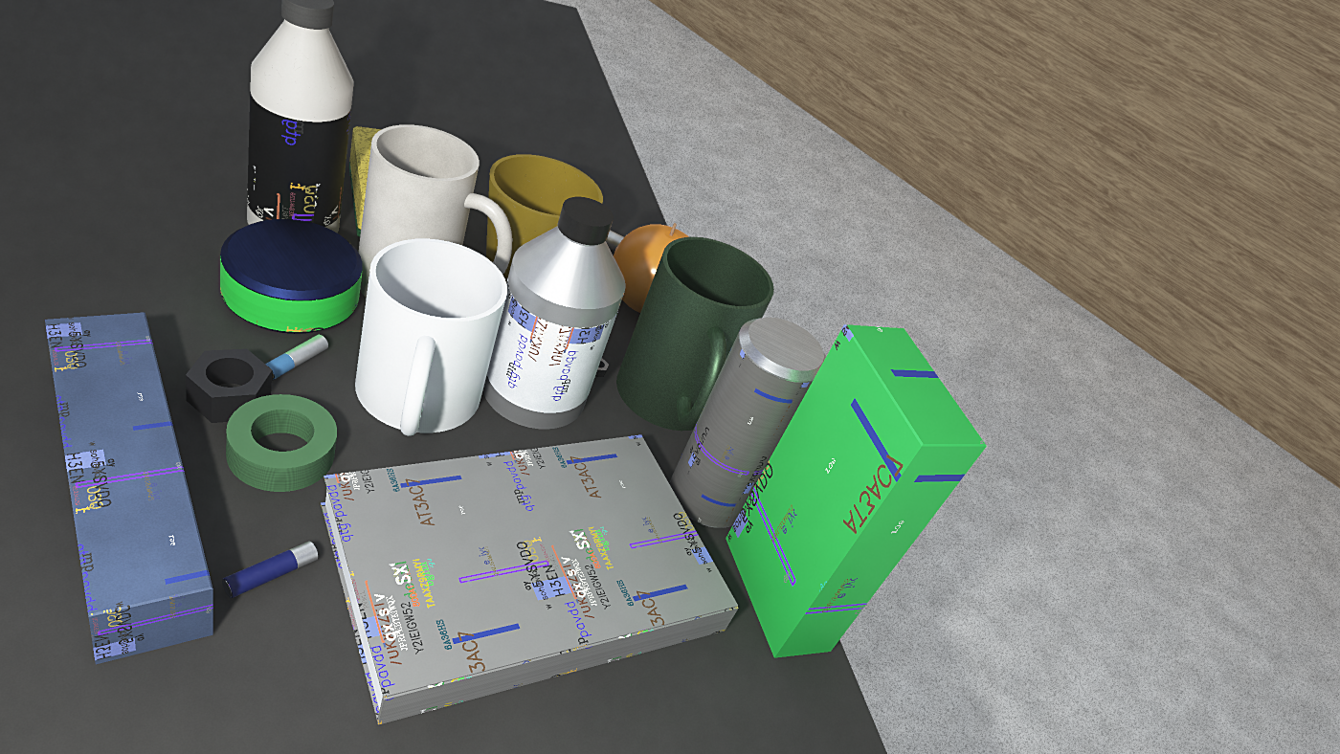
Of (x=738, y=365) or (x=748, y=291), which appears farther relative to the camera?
(x=748, y=291)

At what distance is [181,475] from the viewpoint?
438 mm

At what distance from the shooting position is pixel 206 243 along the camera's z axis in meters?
0.623

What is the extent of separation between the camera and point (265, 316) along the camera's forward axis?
56.8 cm

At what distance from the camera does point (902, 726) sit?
52.60 inches

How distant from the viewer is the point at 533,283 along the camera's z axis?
1.732 feet

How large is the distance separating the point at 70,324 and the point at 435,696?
28.0 cm

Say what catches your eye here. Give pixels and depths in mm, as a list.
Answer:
- book (515, 569): 475 mm
- bottle (299, 120): 587 mm

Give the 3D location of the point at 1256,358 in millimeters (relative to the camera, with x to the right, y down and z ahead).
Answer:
(1488, -47, 2323)

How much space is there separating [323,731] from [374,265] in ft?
0.814

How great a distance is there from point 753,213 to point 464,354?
1937 millimetres

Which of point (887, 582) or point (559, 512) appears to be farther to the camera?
point (887, 582)

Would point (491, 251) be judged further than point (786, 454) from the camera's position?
Yes

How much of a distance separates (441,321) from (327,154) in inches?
7.62

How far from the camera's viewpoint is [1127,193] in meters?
2.427

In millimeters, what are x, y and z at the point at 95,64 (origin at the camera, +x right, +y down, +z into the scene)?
(-465, -253, 740)

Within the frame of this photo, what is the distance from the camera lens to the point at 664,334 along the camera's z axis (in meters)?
0.588

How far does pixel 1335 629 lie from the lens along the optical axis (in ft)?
6.034
